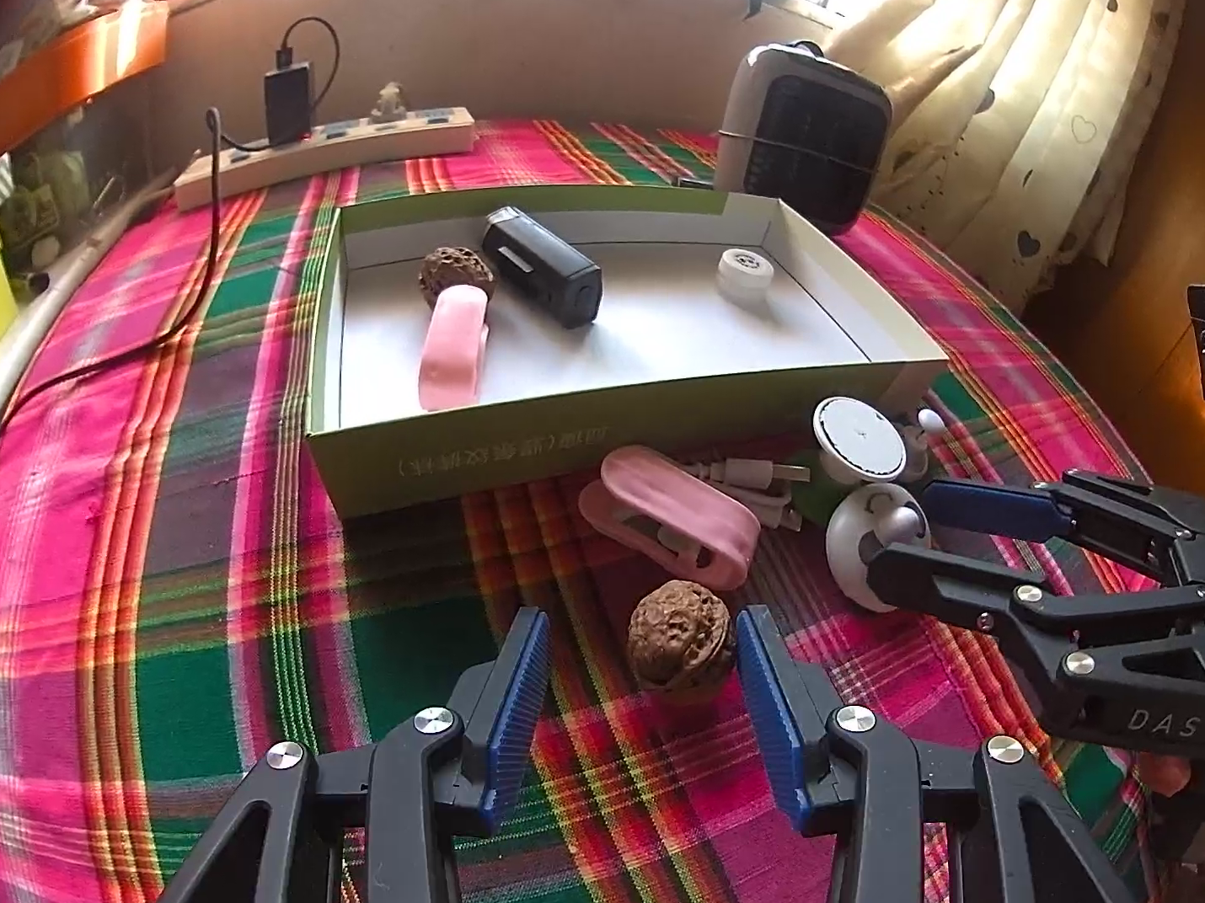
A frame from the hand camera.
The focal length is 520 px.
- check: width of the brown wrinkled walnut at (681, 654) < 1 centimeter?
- No
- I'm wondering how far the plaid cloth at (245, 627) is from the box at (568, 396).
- Just about 10.9 centimeters.
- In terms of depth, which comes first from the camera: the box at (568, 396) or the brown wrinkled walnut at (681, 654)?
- The brown wrinkled walnut is closer.
